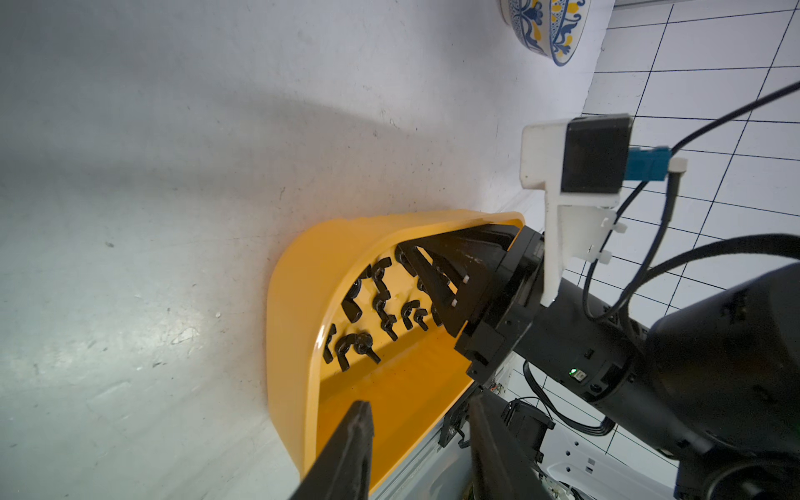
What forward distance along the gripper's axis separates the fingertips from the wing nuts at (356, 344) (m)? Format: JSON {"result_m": 0.100}
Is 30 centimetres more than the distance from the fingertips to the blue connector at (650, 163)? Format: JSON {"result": true}
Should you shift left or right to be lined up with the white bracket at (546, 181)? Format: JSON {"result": "right"}
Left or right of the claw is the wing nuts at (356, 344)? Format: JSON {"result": "left"}
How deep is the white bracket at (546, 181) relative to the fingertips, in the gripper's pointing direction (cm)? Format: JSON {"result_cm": 7.3}
